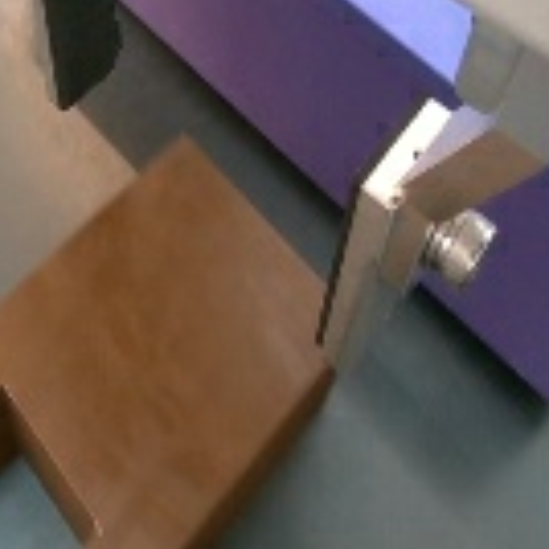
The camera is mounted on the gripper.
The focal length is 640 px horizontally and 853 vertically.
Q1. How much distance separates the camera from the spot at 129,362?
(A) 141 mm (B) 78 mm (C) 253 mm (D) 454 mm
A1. A

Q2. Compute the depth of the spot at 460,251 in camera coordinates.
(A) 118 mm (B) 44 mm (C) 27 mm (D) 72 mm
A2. A

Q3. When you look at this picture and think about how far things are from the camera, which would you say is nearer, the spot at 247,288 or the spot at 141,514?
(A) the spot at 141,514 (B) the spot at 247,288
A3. A

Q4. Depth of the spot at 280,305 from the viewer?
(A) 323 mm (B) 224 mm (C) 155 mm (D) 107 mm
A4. C

